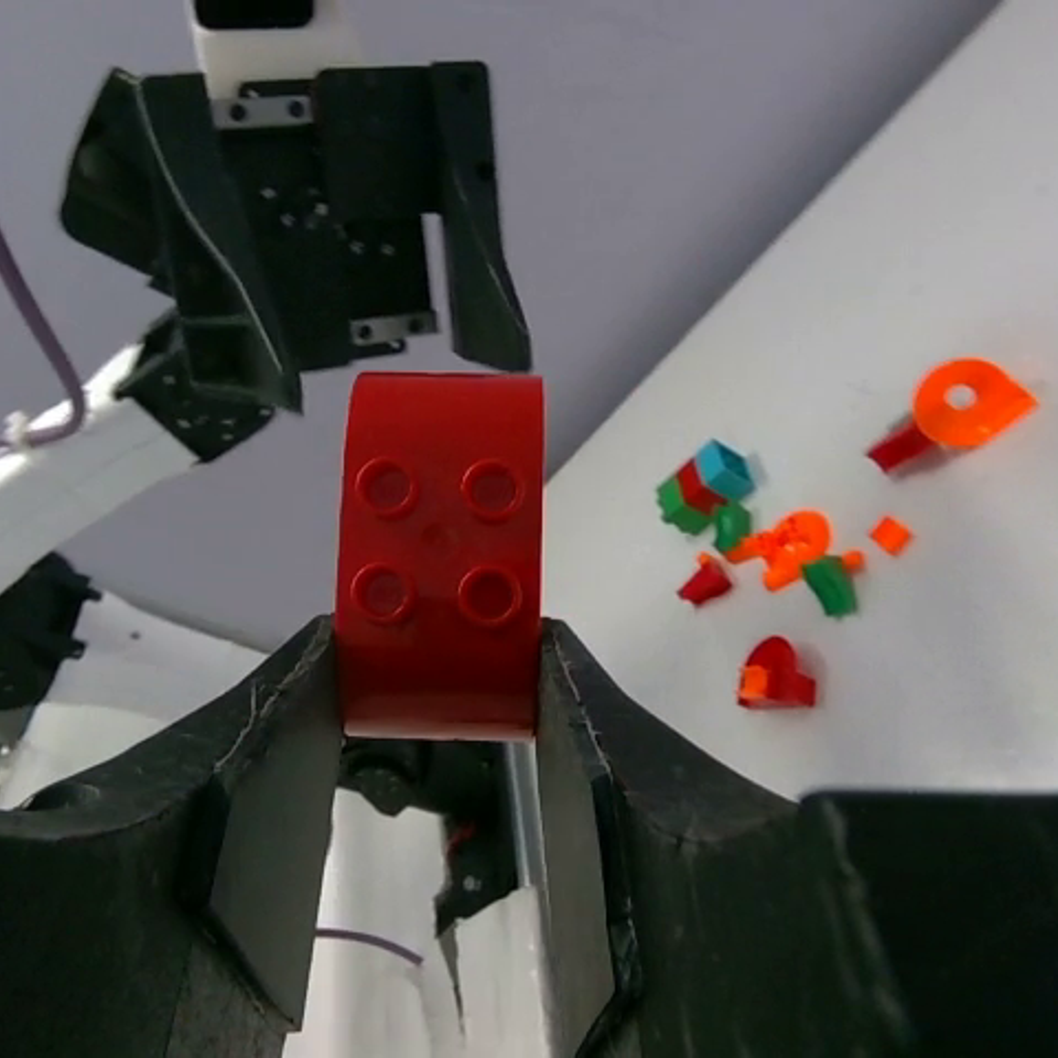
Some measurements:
Q: If tape were laid horizontally from the left edge of the picture, which would it reach only using more tape, the green brick located at (829, 578) or the red lego located at (441, 474)?
A: The green brick
Q: If the robot exchanged the positions of the green brick located at (829, 578) and the red lego located at (441, 474), would the red lego located at (441, 474) appear on the left or right of the green brick located at (829, 578)?
A: Right
Q: If the two objects were slid sideways until they lined up along the camera's line of sight, which would be blocked from view, the green brick located at (829, 578) or the red lego located at (441, 474)?
A: The green brick
Q: Were the two exactly the same model, which would appear tinier in this gripper's view, the green brick located at (829, 578) or the red lego located at (441, 474)?
A: The green brick
